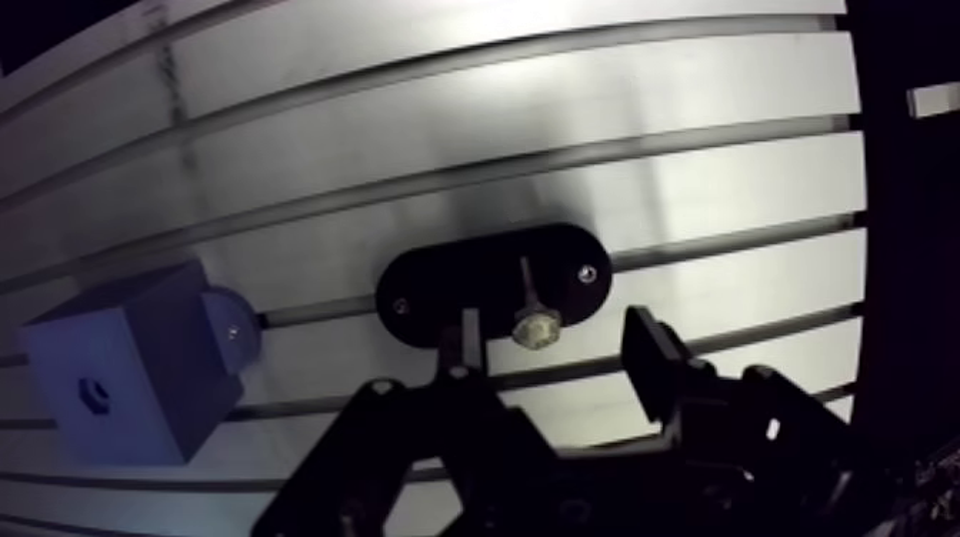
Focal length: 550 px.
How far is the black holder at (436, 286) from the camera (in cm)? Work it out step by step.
Real span ≈ 10.4 cm
Opposite edges: (375, 307), (611, 266)
Span in pixels = √((611 - 375)² + (307 - 266)²) = 240 px
Distance from the camera = focal length × real span / span in pixels = 550 × 10.4 / 240 = 23.8 cm
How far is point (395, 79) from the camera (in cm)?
22.9
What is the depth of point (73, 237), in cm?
25.2
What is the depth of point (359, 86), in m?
0.231
